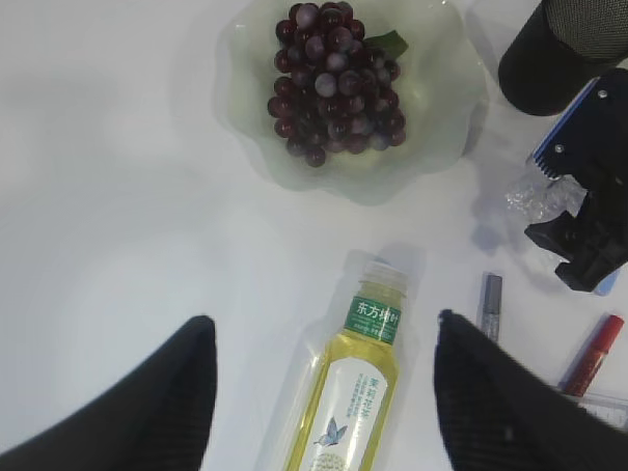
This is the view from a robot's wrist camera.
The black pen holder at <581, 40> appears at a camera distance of 0.39 m.
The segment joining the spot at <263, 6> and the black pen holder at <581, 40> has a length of 0.26 m.
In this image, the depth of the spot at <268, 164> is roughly 0.41 m.
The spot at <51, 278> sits 0.45 m from the camera.
